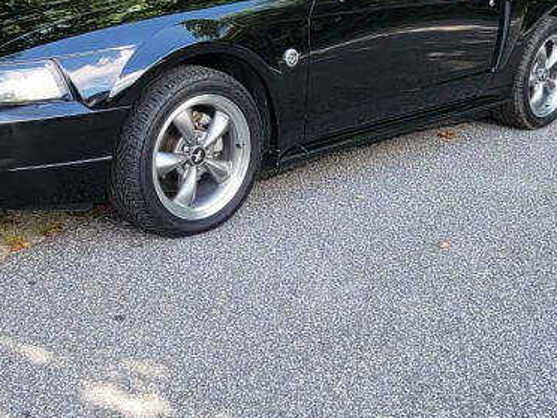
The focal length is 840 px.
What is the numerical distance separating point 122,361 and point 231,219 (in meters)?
1.25

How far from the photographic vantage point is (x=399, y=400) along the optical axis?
256cm

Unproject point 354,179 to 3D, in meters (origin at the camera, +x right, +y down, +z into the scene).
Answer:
(0.39, -0.16, 4.40)

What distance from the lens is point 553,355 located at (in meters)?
2.86

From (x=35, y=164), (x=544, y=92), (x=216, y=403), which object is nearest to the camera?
(x=216, y=403)

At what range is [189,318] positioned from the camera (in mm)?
2943

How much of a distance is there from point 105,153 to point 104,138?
0.21ft

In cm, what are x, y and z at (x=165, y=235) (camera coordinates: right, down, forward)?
(-48, 11, 355)

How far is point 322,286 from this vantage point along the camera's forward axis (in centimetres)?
323

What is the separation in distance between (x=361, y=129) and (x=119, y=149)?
1.39 metres

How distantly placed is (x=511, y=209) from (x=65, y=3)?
2.29m

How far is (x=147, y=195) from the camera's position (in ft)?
11.0

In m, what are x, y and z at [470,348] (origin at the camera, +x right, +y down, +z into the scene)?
(0.64, 0.46, 2.87)

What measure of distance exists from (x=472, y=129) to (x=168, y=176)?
2496 millimetres

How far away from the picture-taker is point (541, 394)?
8.67 feet

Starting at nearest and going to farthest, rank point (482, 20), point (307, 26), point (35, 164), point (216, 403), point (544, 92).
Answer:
point (216, 403) → point (35, 164) → point (307, 26) → point (482, 20) → point (544, 92)

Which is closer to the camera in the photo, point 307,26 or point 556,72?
point 307,26

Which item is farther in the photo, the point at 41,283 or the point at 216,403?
the point at 41,283

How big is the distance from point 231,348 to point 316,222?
1164 millimetres

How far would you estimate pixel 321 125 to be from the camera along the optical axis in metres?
3.94

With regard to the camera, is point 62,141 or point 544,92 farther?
point 544,92

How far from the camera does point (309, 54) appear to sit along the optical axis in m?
3.75

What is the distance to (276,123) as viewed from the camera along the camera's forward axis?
12.3 ft
